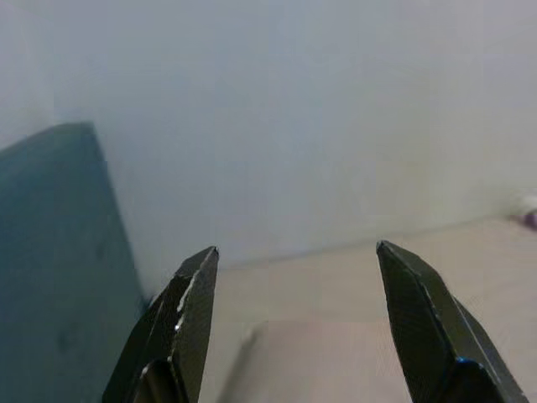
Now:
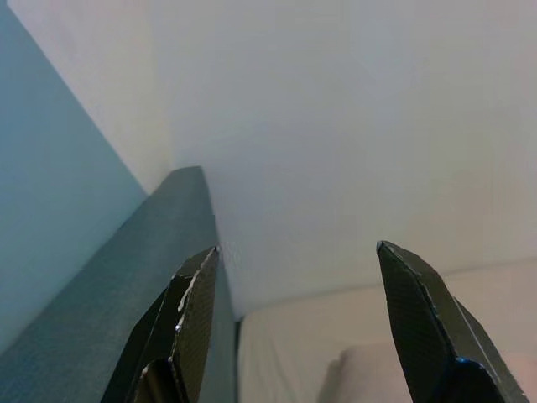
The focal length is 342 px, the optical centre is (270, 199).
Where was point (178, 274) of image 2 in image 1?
on the gripper
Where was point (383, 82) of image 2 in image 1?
[312, 33]
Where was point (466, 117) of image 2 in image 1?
[397, 80]
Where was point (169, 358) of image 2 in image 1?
on the gripper
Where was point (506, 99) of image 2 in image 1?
[438, 64]
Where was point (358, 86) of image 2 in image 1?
[285, 36]
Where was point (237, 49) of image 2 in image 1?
out of view
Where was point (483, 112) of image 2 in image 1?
[415, 76]
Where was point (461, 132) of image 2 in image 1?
[392, 96]
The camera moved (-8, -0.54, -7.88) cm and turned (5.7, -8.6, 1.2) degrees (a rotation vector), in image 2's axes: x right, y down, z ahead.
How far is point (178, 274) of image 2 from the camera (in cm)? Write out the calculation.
Same point in image 1: it moves with the camera, so can't triangulate
Depth by eye: about 9.0 cm
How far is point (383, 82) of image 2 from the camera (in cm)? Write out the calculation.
Same point in image 1: (312, 33)
Lens distortion: small
With the camera's turn undone = (312, 33) rotated by (-5.7, 8.6, -1.2) degrees = (359, 68)
Disparity in x = 359 - 383 = -24 px
Pixels from centre = 359 - 270 = 89 px
Depth = (focal length * move right - pixels from centre * move ahead) / disparity = (342 * (-8) - 89 * (-7.88)) / (-24) = (-2736 - (-701.32)) / (-24) = -2034.68 / (-24) = 84.8 cm
